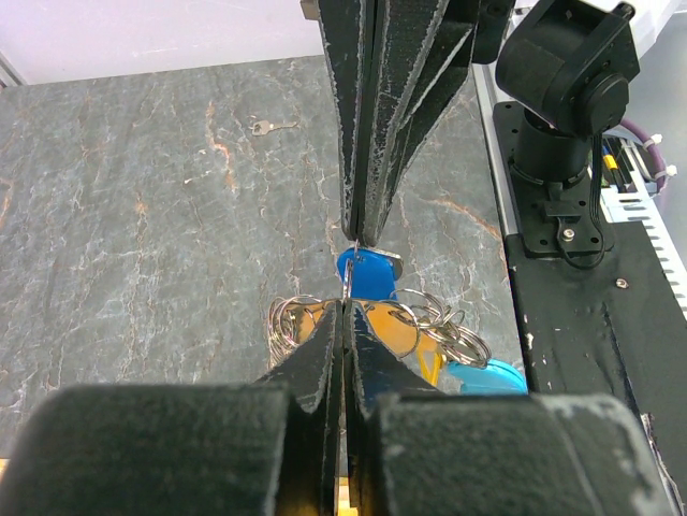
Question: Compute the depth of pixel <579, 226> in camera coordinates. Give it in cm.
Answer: 35.1 cm

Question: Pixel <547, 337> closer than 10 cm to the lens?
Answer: no

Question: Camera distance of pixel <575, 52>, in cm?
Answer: 27.4 cm

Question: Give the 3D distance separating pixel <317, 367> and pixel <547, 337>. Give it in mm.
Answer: 271 mm

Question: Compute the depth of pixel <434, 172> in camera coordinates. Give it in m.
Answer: 0.421 m

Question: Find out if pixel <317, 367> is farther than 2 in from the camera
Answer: yes

